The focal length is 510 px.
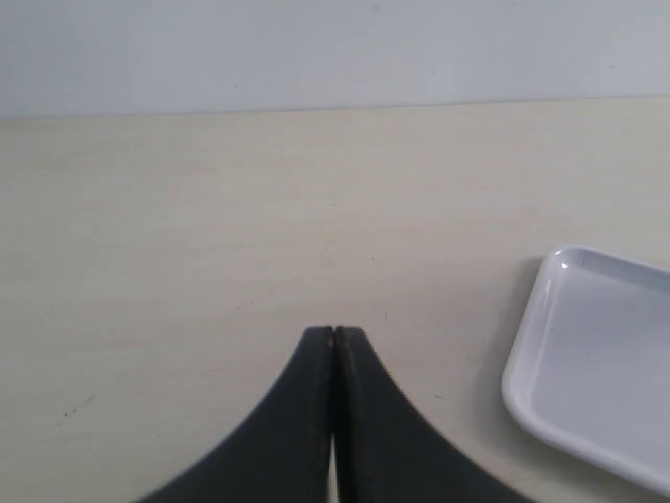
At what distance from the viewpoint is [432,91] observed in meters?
0.674

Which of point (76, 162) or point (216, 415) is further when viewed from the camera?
point (76, 162)

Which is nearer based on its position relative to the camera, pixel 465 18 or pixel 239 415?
pixel 239 415

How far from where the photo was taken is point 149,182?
51.6 centimetres

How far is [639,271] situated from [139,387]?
0.369 metres

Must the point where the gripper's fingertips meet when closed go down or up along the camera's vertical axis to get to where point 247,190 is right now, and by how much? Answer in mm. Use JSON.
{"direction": "up", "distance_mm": 69}

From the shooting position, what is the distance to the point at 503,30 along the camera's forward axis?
0.637 meters

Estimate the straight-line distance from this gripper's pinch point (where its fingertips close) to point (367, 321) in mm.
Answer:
248

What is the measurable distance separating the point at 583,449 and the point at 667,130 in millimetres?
499

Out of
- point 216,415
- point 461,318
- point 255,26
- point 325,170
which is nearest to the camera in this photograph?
point 216,415

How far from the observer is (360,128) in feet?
2.052

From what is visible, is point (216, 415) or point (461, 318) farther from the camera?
point (461, 318)

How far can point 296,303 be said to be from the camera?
1.241 ft

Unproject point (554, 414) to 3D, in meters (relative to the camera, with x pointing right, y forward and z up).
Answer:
(0.129, 0.304, -0.109)

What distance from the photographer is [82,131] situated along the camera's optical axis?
61.1 cm

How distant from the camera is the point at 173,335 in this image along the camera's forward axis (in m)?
0.352

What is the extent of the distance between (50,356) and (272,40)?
1.386 ft

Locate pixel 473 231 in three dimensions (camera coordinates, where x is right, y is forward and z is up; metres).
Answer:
(0.124, 0.455, -0.003)

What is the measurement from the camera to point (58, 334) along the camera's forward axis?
35.3 cm

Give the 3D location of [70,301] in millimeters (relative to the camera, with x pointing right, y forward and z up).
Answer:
(-191, 379, -53)

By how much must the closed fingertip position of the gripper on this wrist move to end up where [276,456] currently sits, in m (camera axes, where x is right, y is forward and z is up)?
(-0.009, -0.052, 0.002)

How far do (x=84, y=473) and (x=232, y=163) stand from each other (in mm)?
339

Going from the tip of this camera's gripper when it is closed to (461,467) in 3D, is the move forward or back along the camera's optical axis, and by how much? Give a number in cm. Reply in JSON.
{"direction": "back", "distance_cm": 5.3}

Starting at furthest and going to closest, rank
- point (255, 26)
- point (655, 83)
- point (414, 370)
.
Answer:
1. point (655, 83)
2. point (255, 26)
3. point (414, 370)

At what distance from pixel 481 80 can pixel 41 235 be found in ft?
1.755

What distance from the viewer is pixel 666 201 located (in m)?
0.499

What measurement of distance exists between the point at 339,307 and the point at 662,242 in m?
0.289
